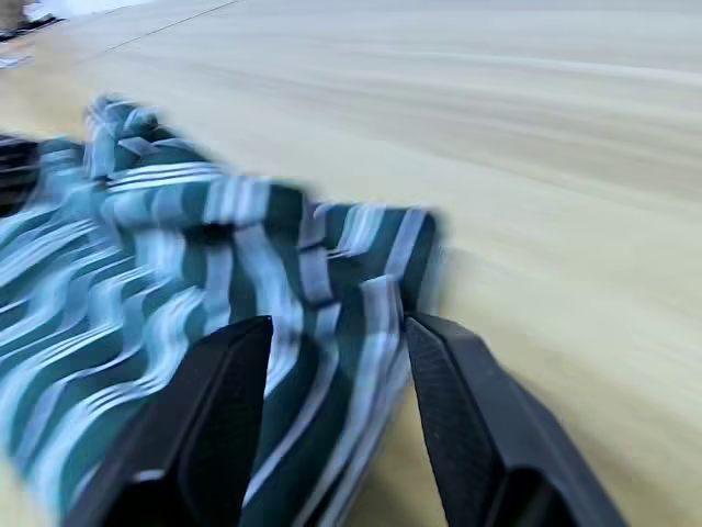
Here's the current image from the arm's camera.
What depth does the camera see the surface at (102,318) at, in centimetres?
14 cm
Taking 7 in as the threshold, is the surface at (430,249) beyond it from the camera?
No
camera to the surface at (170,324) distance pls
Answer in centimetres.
13 cm
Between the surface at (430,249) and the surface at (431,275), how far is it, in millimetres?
11 mm
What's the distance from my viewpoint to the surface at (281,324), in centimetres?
12 cm
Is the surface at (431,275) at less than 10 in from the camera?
Yes
